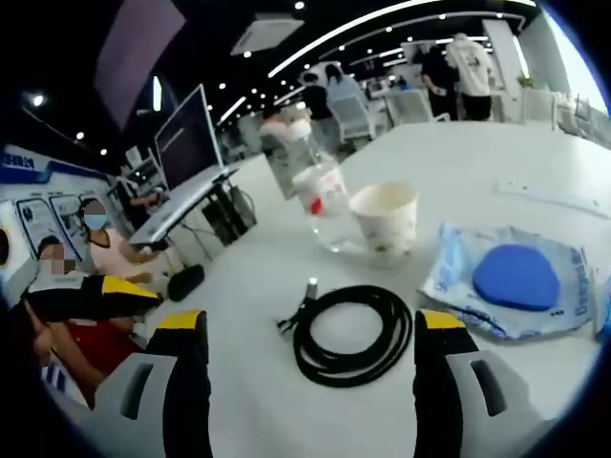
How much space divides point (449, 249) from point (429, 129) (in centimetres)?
69.1

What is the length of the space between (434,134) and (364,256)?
597 millimetres

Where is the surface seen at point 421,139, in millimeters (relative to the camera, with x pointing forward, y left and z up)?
(549, -367, 281)

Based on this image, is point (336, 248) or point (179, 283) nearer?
point (336, 248)

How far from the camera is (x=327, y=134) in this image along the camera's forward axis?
2561mm

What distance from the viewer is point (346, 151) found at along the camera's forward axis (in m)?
2.590

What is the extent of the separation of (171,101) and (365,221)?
0.667 meters

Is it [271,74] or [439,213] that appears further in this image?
[271,74]

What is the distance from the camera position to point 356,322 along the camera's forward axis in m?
0.175

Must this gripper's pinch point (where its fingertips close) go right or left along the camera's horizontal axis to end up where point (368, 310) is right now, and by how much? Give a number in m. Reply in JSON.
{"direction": "right", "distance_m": 0.047}

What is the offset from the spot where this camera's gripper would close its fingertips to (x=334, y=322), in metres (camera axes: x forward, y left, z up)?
(0.057, -0.014, -0.041)

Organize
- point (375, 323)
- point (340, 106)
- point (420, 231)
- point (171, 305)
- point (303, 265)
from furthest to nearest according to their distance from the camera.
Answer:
point (340, 106), point (171, 305), point (303, 265), point (420, 231), point (375, 323)

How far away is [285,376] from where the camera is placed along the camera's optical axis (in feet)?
0.488

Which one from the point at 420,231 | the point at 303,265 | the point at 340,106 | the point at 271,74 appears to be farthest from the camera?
the point at 271,74

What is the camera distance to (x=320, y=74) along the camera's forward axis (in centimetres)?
245.1

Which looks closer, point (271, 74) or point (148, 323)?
point (148, 323)

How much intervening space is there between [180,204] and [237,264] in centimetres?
17.2

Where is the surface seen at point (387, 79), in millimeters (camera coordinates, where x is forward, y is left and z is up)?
(2353, -1190, 2239)

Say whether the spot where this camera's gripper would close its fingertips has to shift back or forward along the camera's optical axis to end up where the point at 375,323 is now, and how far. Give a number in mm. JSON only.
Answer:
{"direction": "forward", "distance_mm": 37}

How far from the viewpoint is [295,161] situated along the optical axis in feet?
0.741

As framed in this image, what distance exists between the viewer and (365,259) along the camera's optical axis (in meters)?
0.243

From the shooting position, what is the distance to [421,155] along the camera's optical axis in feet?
1.458

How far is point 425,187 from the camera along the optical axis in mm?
317

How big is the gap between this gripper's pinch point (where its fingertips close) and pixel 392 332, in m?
0.073

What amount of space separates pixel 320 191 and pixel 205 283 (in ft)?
0.909

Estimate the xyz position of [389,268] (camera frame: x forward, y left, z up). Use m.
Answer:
(0.213, -0.091, -0.049)

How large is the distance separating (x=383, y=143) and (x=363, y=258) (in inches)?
21.73
